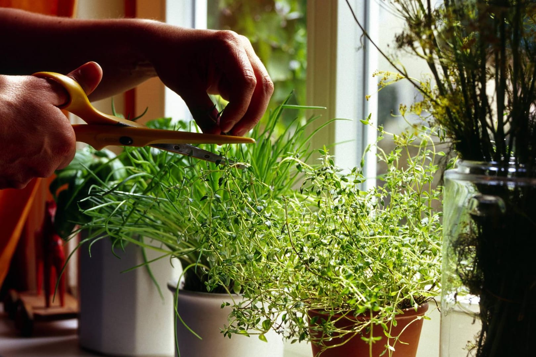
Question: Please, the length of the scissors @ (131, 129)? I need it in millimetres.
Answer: 193 millimetres

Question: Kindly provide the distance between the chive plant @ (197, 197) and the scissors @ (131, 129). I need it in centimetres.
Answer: 15.9 centimetres

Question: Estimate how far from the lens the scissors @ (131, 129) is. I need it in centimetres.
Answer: 67.0 centimetres

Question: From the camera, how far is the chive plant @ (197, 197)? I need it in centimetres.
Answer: 81.1 centimetres

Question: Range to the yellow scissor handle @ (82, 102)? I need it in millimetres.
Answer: 668 millimetres

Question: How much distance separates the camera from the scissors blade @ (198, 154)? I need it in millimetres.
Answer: 708 millimetres

